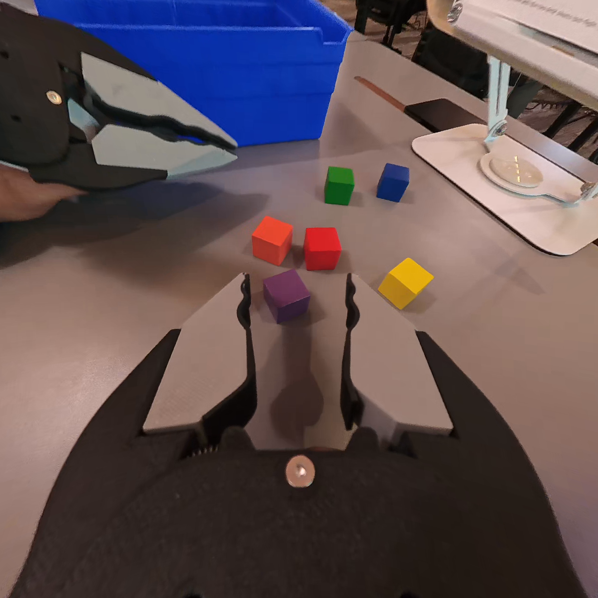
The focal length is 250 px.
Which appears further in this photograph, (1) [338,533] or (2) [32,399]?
(2) [32,399]

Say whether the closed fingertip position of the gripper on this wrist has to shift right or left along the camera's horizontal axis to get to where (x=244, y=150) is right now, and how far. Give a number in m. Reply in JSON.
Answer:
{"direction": "left", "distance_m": 0.064}

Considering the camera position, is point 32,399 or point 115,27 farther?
point 115,27

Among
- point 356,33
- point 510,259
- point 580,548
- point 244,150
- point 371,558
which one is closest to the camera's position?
point 371,558

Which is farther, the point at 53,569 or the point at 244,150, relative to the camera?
the point at 244,150

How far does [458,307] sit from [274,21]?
1.500 feet

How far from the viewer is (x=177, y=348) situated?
3.30 inches

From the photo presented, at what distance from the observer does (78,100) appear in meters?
0.15

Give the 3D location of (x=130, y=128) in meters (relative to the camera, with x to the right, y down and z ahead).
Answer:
(-0.110, -0.112, 0.165)

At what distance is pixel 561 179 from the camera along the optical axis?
31.7cm

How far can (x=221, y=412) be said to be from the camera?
0.07m

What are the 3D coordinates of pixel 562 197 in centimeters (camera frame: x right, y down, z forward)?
(30.8, -11.9, 29.3)

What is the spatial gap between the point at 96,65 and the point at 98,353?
0.18 m

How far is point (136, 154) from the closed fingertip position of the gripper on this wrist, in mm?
137

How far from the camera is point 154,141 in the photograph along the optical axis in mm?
173

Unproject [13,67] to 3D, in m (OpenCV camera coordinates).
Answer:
(-0.149, -0.121, 0.131)

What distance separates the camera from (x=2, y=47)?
12.9cm

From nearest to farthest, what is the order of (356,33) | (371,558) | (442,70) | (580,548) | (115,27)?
(371,558)
(580,548)
(115,27)
(356,33)
(442,70)

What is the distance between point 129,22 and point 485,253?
497 millimetres

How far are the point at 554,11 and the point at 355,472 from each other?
0.32m

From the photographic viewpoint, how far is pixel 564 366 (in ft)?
0.62

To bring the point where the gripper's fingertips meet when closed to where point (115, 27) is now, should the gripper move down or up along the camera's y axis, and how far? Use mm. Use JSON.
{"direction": "up", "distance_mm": 181}

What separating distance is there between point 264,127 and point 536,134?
0.43 meters

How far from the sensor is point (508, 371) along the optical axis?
184 mm

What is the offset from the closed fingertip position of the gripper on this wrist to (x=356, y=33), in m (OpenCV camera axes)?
(0.130, -0.590, 0.418)

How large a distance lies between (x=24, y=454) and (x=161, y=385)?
0.14 m

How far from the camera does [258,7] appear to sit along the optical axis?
340 millimetres
